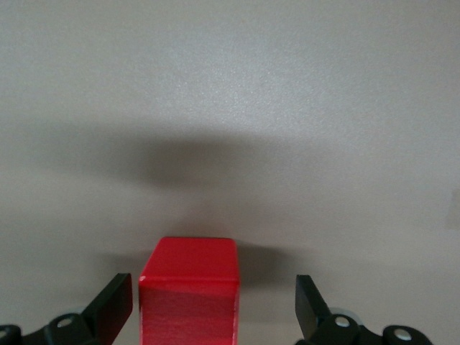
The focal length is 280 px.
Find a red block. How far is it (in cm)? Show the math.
Location: (189, 280)
Endpoints: (139, 291), (238, 291)
Size in pixels = 238 − 139 = 99 px
True size ≈ 4.8 cm
Depth = focal length × true size ÷ size in pixels = 280 × 4.8 ÷ 99 = 13.6 cm
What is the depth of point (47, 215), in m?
0.171
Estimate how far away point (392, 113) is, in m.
0.171
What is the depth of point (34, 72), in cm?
15.6
